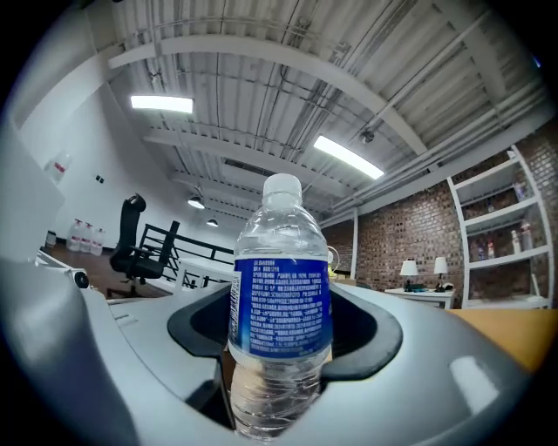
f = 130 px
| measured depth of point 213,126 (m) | 2.029 |
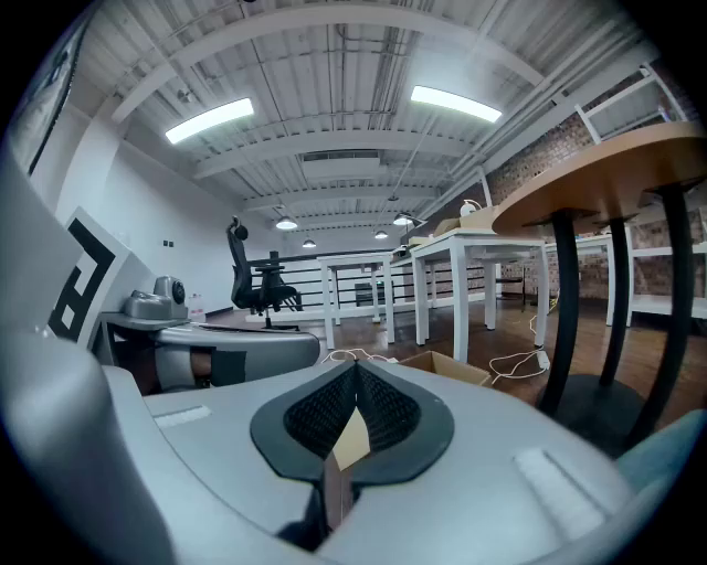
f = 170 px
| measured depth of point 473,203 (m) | 2.942 |
